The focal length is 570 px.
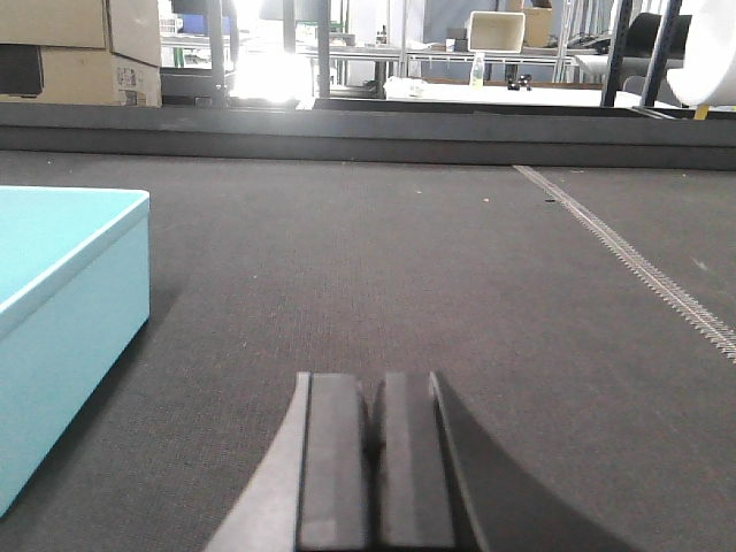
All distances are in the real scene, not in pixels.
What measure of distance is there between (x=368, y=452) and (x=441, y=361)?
324 millimetres

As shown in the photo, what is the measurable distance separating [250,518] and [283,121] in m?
0.906

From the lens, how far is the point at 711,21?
1462mm

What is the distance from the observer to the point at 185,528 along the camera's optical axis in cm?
26.9

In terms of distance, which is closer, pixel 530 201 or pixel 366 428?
pixel 366 428

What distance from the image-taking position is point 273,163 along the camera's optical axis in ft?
3.089

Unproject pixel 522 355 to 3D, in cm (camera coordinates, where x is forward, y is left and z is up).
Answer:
(41.3, -11.2, -7.2)

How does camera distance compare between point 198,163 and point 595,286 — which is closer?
point 595,286

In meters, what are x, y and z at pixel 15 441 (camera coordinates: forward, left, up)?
(0.271, 0.168, -0.088)

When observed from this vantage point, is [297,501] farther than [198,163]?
No

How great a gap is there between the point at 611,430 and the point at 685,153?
2.516ft

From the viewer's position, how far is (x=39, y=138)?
96.3 centimetres

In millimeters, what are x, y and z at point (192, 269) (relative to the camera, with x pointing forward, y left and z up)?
(540, 168, -12)

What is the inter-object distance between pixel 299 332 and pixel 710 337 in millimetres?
322

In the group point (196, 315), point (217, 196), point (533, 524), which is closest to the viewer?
point (533, 524)

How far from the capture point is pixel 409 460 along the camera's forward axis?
8.7 centimetres

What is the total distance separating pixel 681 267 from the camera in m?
0.576

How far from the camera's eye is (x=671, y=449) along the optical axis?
1.076 ft

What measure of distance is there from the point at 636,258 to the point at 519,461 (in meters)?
0.357

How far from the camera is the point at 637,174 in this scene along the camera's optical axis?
912 mm

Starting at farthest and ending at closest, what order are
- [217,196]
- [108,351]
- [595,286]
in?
[217,196], [595,286], [108,351]

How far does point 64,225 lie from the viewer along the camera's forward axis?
0.433m

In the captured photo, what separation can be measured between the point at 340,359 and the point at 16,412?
198 mm
